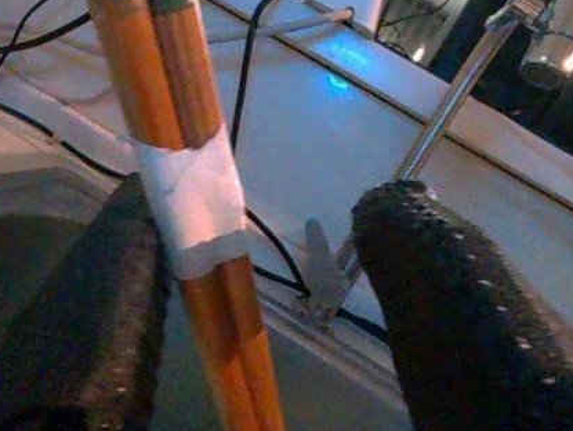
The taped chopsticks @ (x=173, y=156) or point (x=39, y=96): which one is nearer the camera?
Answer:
the taped chopsticks @ (x=173, y=156)
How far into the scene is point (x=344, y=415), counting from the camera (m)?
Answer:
0.448 meters
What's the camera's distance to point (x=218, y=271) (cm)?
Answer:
8.4 centimeters
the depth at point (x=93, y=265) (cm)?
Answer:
7.2 centimeters
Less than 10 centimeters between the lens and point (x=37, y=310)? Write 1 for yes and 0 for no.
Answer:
1
